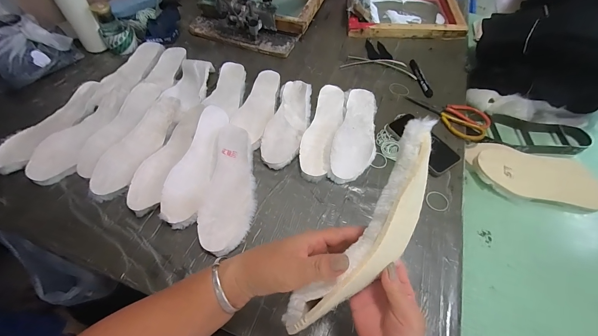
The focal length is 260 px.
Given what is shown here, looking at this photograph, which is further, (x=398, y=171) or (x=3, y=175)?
(x=3, y=175)

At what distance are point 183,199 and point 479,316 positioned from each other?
1.855 ft

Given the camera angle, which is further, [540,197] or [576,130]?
[576,130]

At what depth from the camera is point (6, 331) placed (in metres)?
0.780

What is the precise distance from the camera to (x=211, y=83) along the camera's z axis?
71.2 centimetres

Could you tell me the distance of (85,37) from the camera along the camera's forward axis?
0.739 meters

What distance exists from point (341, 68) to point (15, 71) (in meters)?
0.824

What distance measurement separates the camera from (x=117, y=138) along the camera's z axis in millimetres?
560

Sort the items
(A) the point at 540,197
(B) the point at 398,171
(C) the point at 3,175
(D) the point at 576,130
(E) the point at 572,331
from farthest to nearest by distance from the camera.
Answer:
1. (D) the point at 576,130
2. (A) the point at 540,197
3. (C) the point at 3,175
4. (E) the point at 572,331
5. (B) the point at 398,171

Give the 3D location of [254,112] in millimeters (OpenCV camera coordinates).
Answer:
(-108, -134, 634)

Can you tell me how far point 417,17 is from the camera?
0.873 meters

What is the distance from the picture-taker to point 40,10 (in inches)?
26.30

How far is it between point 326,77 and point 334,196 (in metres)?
0.368

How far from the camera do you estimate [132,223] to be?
48.4 centimetres

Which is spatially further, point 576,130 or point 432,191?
point 576,130

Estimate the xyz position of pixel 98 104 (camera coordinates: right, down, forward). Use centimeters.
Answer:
(-48.6, -15.4, 63.3)

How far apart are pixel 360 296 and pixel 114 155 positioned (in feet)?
1.750

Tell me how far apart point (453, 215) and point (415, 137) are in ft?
1.080

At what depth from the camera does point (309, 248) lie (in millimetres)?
275

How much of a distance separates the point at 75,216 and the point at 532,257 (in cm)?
88.4

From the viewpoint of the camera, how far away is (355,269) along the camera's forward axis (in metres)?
0.244

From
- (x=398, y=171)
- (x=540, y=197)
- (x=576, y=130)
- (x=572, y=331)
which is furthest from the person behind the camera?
(x=576, y=130)

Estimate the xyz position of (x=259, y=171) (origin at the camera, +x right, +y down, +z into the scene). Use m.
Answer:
(-0.085, 0.008, 0.560)
